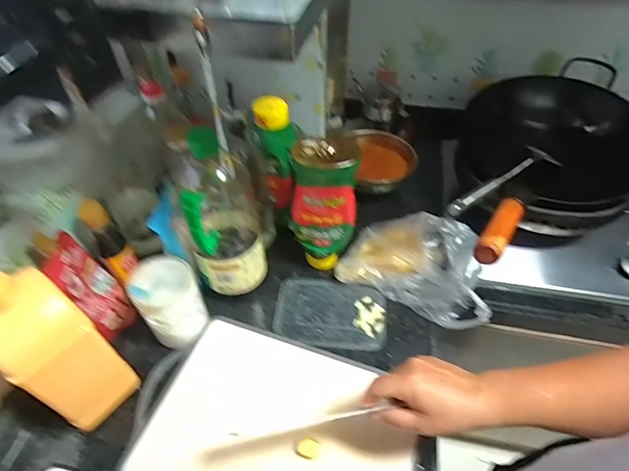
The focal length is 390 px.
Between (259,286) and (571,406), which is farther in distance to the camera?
(259,286)

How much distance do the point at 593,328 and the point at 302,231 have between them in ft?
1.59

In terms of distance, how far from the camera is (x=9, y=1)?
9.62 inches

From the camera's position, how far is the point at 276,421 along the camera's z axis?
528 millimetres

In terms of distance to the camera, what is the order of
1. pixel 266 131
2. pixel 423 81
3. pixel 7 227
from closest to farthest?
pixel 7 227
pixel 266 131
pixel 423 81

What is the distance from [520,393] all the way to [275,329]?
13.86 inches

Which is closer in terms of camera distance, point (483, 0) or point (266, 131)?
point (266, 131)

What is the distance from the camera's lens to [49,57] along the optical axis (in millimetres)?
268

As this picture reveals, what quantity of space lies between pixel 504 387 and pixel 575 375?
63mm

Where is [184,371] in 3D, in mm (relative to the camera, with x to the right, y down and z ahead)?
(-185, 193, 554)

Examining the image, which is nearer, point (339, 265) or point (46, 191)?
point (46, 191)

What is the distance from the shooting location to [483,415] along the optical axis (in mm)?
373

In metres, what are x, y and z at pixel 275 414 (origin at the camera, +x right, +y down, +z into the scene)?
(-0.054, 0.245, 0.532)

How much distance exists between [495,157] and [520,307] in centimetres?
26.8

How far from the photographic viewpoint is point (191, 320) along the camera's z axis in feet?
1.90

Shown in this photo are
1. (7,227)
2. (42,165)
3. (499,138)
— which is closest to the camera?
(7,227)

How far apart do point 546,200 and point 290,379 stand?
0.48 meters

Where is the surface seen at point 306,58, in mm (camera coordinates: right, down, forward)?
(-15, -309, 678)

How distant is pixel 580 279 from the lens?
2.131 feet

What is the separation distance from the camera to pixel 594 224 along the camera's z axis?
0.63 m

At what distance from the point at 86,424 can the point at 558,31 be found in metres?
1.06

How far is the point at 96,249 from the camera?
1.934ft

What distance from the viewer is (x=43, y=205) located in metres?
0.51
